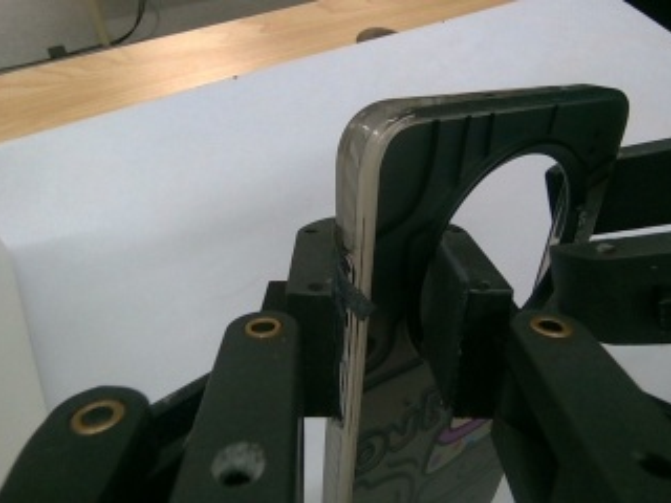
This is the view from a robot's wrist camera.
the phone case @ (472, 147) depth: 0.08 m.
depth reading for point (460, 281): 0.08 m.
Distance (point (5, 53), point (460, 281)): 1.77 m.
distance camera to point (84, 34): 1.46 m.
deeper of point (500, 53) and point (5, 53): Point (5, 53).
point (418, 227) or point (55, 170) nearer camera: Point (418, 227).
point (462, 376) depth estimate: 0.08 m.
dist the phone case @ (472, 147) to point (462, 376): 0.04 m.
